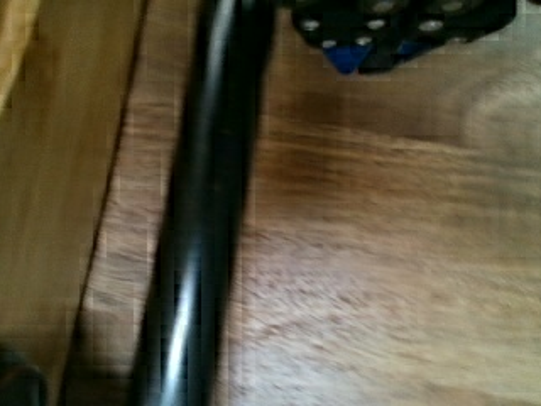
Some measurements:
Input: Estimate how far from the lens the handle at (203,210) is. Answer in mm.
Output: Somewhere near 132 millimetres.
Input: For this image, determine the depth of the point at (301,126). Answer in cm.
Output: Its depth is about 20.6 centimetres.
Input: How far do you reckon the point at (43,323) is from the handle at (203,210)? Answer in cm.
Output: Around 7.3 centimetres, point to point.
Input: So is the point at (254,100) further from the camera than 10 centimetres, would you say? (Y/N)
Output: Y.
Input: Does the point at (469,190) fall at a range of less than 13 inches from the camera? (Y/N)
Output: Y.
